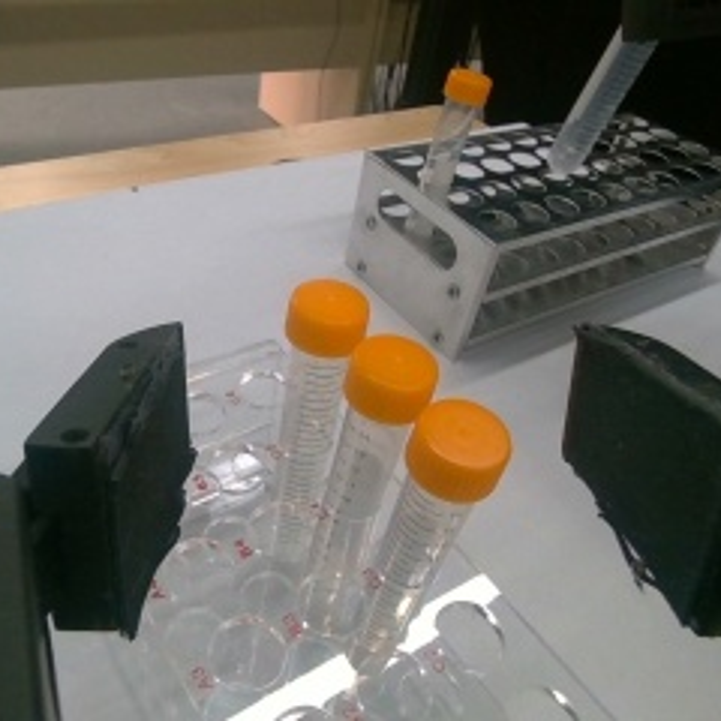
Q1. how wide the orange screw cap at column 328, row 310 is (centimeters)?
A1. Approximately 2.0 centimeters.

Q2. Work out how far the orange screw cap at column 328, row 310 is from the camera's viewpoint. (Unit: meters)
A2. 0.163 meters from the camera.

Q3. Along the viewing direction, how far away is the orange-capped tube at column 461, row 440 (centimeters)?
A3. That's 13.6 centimeters.

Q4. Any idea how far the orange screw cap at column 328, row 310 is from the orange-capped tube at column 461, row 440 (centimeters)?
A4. Looks like 4.8 centimeters.

